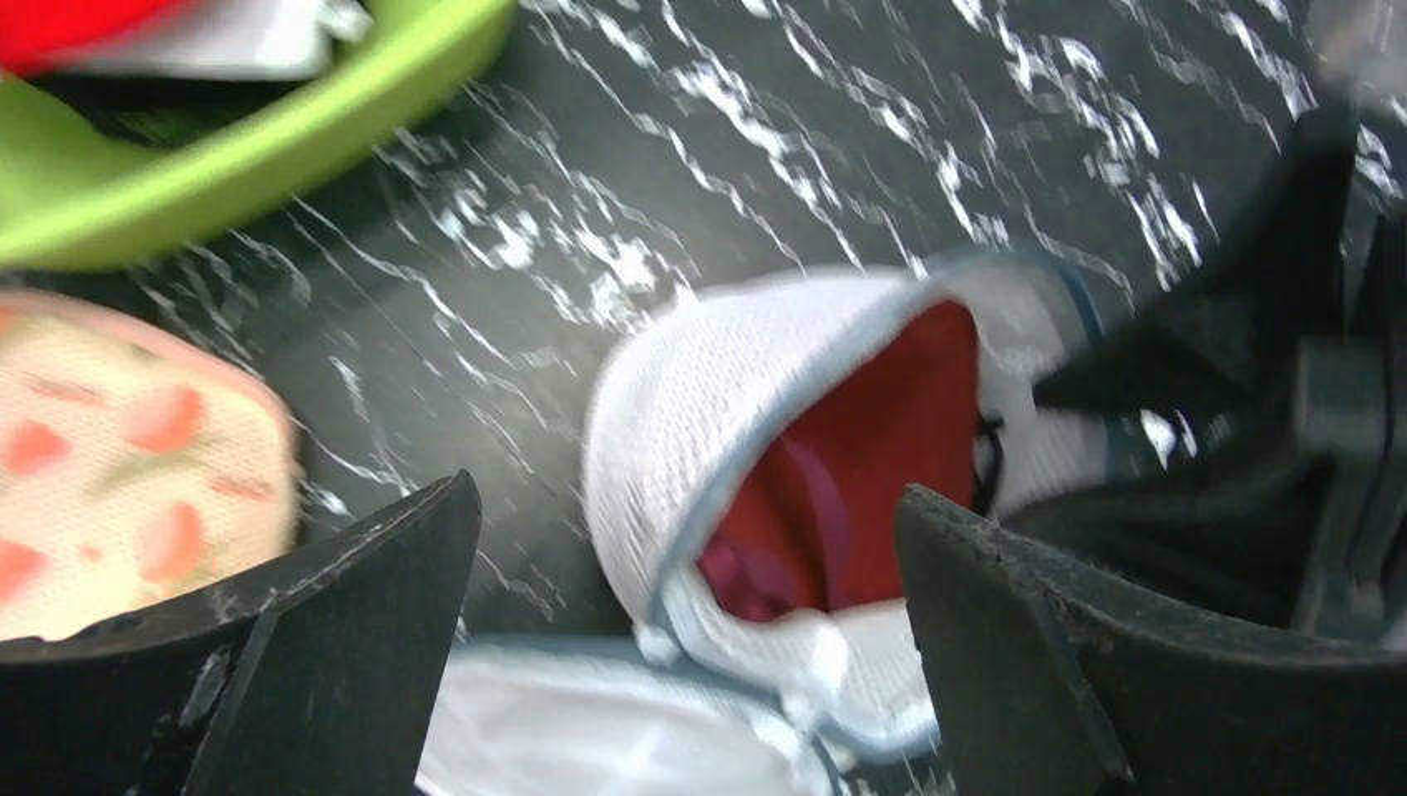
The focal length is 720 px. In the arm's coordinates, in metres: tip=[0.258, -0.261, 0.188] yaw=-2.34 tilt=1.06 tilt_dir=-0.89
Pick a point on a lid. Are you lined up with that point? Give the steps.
Lid: pixel (623, 712)
Where the gripper would land if it went straight down: (609, 512)
Gap right in the image ≈ -0.004 m
Gap up in the image ≈ -0.059 m
Image right, in the arm's axes = (cos(yaw), sin(yaw)) = (cos(-2.34), sin(-2.34)) = (-0.696, -0.718)
Image up, in the arm's axes = (-sin(yaw), cos(yaw)) = (0.718, -0.696)
Move = gap right * image right + gap up * image up = -0.004 * (-0.696, -0.718) + (-0.059) * (0.718, -0.696) = (-0.040, 0.044) m
Goal = tip + move = (0.258, -0.261) + (-0.040, 0.044) = (0.218, -0.217) m
Distance to move = sqrt((-0.040)^2 + 0.044^2) = 0.059 m
Lined up (within 0.02 m)? 0.059 >= 0.02, so no
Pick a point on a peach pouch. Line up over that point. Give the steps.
Peach pouch: pixel (148, 456)
Where the gripper would land if it went straight down: (609, 512)
Gap right in the image ≈ -0.170 m
Gap up in the image ≈ 0.018 m
Image right, in the arm's axes = (cos(yaw), sin(yaw)) = (cos(-2.34), sin(-2.34)) = (-0.696, -0.718)
Image up, in the arm's axes = (-sin(yaw), cos(yaw)) = (0.718, -0.696)
Move = gap right * image right + gap up * image up = -0.170 * (-0.696, -0.718) + 0.018 * (0.718, -0.696) = (0.131, 0.110) m
Goal = tip + move = (0.258, -0.261) + (0.131, 0.110) = (0.389, -0.151) m
Distance to move = sqrt(0.131^2 + 0.110^2) = 0.171 m
Lined up before moving (within 0.02 m)? 0.171 >= 0.02, so no
